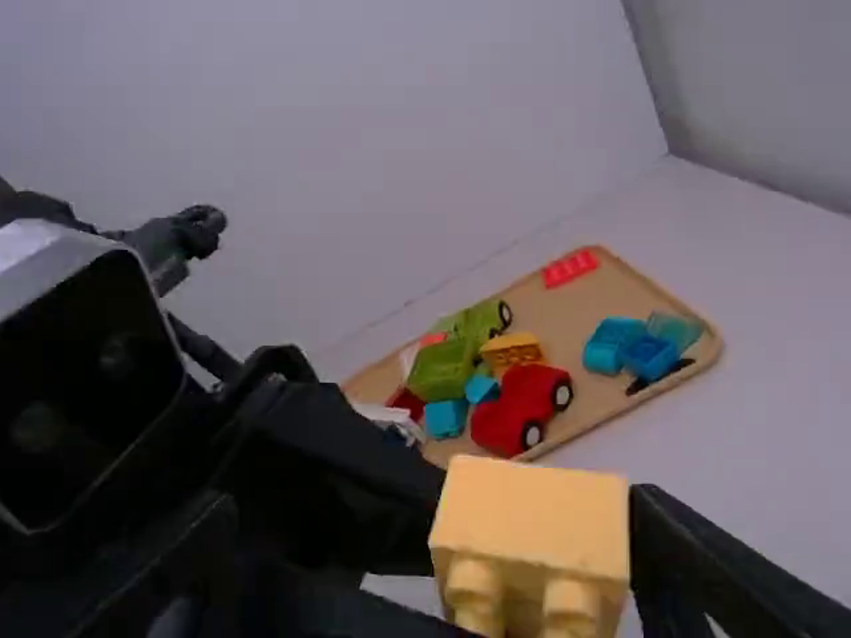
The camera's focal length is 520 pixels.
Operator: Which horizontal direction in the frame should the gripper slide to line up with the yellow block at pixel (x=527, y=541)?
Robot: right
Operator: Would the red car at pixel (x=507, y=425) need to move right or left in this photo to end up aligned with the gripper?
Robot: left
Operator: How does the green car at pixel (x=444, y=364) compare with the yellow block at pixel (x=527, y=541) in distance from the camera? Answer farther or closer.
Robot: farther
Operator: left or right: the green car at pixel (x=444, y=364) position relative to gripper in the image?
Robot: right
